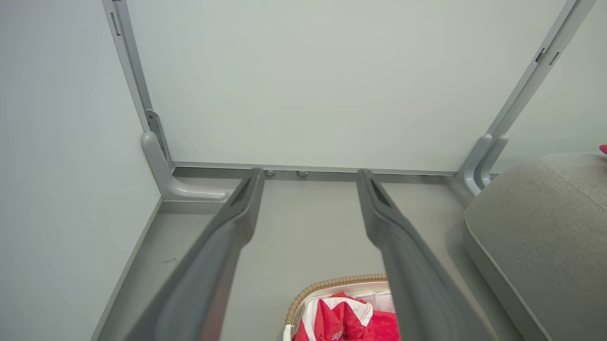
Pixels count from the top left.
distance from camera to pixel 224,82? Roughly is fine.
53cm
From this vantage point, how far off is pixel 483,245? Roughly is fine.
51cm
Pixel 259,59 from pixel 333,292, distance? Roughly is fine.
49cm
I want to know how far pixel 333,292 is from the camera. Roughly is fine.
38cm
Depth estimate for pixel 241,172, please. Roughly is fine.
77cm
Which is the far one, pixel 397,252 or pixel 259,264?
pixel 259,264
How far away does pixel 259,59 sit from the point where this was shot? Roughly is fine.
51cm
